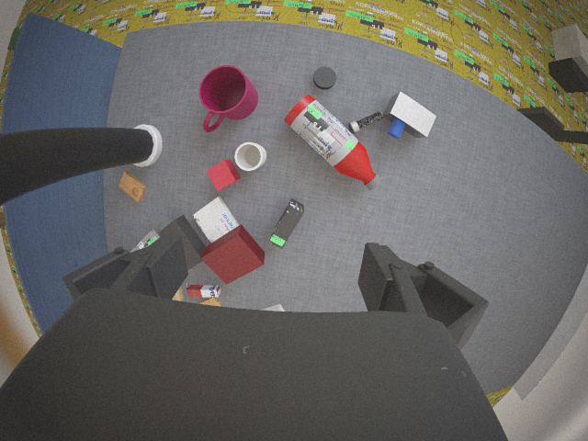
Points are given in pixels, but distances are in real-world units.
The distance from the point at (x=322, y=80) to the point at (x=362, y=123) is 0.105 metres.
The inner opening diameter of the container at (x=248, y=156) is 0.041 metres.
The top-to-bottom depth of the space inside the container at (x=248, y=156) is 0.048 metres.
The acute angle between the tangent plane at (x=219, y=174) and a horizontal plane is 0°.
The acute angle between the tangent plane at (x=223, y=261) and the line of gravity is 78°.
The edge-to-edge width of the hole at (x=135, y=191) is 0.021 metres.
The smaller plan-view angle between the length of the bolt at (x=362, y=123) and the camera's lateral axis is 28°.
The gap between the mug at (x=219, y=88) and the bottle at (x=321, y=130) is 0.063 metres.
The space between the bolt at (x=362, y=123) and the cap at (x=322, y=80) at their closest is 0.072 metres.
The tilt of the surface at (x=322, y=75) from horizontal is 0°.
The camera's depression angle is 73°.
